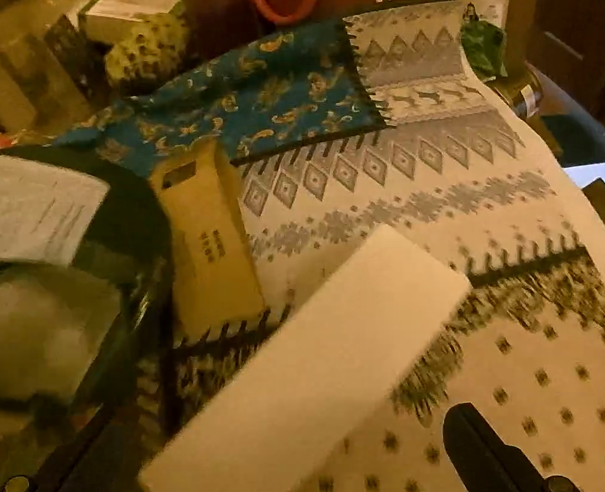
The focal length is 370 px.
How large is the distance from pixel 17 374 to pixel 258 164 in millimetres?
168

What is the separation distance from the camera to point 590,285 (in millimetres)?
144

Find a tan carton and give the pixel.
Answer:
(210, 249)

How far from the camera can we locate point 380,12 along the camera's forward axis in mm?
192

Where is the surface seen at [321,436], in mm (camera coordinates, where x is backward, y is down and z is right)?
(-126, 72, 8)

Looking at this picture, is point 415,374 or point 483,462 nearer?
point 483,462

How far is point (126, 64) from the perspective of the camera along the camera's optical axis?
234mm

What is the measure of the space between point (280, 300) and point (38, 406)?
114 mm

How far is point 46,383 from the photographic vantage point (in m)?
0.099

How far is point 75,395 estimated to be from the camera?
10.3 centimetres

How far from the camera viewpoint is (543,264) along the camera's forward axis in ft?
0.508

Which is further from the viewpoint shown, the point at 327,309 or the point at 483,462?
the point at 327,309

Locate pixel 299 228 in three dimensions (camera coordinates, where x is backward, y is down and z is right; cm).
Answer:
(-18.8, -0.9, -0.2)

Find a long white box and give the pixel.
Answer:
(309, 369)

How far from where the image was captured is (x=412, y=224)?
0.179m

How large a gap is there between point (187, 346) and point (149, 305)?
0.125 feet

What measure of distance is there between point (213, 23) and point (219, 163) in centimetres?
15.3

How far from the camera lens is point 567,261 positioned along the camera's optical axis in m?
0.153

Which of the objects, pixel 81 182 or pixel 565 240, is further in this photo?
pixel 565 240
